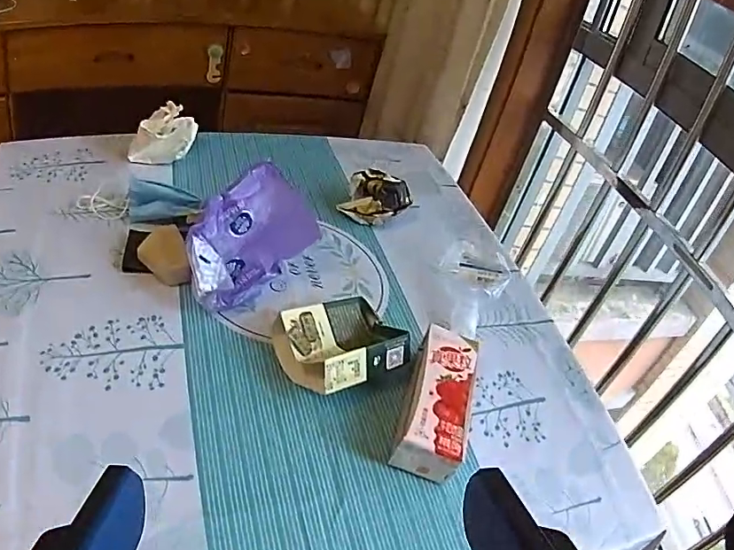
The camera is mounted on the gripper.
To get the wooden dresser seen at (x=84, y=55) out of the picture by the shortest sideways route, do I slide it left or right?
Left.
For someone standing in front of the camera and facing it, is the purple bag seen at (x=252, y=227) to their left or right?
Right.
